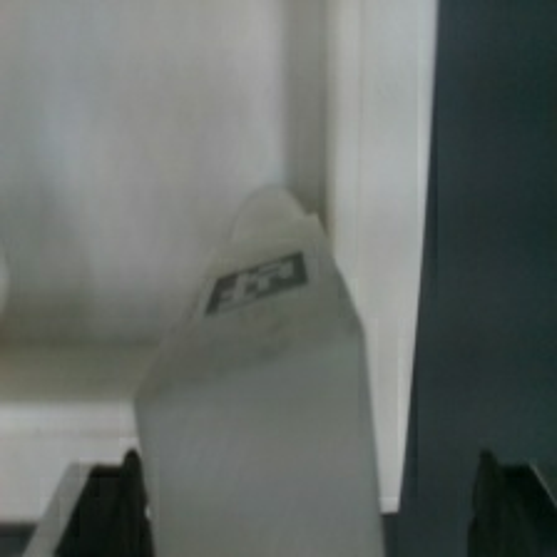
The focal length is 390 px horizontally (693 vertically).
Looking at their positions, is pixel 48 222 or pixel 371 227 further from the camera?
pixel 48 222

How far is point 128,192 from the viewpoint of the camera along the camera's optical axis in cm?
14.0

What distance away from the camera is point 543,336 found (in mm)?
161

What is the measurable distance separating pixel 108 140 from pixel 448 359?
0.14m

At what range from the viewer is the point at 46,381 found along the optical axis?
0.434 ft

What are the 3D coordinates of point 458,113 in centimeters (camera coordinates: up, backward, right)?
(3.2, -14.1, 6.3)

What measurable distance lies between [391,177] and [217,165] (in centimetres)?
6.0

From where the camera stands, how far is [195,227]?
14.3 centimetres

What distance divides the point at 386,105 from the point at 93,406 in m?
0.11

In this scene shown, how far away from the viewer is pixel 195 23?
0.13m

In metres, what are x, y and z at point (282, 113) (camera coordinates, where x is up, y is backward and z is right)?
(0.032, -0.137, 0.000)

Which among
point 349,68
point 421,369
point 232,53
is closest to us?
point 349,68

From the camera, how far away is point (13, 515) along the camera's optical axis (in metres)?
0.14

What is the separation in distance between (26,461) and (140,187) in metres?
0.06

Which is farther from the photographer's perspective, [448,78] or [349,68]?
[448,78]

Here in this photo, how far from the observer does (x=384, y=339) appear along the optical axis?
12.8 cm

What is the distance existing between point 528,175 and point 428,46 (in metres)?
0.06

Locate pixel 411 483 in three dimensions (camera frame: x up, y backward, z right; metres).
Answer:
(-0.052, -0.173, 0.057)

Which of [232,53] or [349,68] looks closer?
[349,68]

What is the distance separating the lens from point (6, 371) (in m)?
0.14

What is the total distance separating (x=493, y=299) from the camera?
15.7 cm

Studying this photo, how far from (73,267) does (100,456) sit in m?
0.04

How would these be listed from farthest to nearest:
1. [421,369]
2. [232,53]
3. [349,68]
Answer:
[421,369], [232,53], [349,68]
